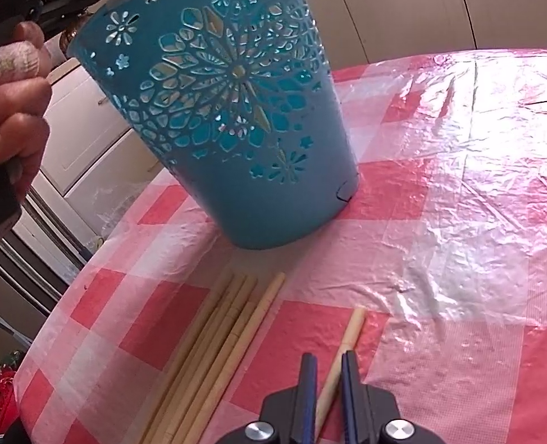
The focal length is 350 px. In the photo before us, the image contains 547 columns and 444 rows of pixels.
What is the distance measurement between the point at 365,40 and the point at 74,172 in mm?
1047

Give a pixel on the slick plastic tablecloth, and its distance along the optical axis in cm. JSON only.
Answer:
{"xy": [528, 197], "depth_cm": 13.6}

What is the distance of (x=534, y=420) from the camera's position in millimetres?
69

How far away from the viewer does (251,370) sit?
141 mm

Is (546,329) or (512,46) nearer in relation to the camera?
(546,329)

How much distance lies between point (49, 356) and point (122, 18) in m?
0.269

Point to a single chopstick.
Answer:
(340,360)

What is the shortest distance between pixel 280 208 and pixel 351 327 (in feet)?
0.247

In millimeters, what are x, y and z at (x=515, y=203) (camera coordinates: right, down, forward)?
(115, -14, 138)

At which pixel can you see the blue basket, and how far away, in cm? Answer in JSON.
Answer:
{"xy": [224, 90], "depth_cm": 14.0}

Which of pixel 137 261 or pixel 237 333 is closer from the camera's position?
pixel 237 333

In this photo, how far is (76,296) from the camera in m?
0.288

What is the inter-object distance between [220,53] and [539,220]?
6.17 inches

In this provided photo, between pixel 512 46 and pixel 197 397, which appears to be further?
pixel 512 46

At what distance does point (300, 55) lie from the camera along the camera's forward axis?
148 millimetres

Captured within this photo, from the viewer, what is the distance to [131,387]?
0.168m

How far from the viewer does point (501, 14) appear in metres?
0.714

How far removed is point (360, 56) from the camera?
3.515ft

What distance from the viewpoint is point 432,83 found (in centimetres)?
27.8

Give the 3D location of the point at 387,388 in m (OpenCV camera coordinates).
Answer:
(0.039, 0.058, 0.105)
